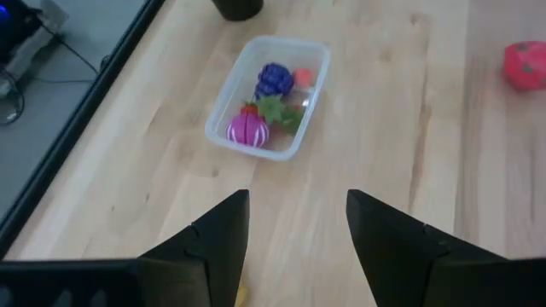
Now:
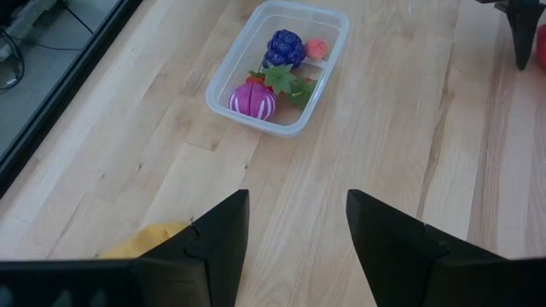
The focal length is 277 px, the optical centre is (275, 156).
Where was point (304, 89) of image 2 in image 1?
[295, 115]
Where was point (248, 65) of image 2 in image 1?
[242, 96]
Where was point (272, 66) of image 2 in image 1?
[263, 97]
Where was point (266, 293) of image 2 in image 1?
out of view
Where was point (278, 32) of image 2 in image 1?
[267, 66]
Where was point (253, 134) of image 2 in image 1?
[250, 161]
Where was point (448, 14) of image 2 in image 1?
[420, 36]
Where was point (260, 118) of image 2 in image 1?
[256, 145]
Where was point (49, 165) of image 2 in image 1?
[62, 201]
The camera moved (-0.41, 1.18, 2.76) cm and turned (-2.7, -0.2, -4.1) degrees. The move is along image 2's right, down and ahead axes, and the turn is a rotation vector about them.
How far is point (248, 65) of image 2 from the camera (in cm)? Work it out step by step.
In image 1: (242, 96)
Lens distortion: small
Without the rotation = (242, 96) rotated by (2.7, 0.2, 4.1) degrees = (247, 80)
Parallax in y = 80 − 65 = 15 px
Pixels from centre = 80 − 156 = -76 px
Depth = (focal length × move down − pixels from centre × move ahead) / parallax = (277 × 1.18 − (-76) × 2.76) / 15 = (326.86 − (-209.76)) / 15 = 536.62 / 15 = 35.8 cm
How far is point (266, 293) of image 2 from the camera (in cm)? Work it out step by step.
In image 1: out of view, so can't triangulate
Estimated depth ≈ 27.1 cm
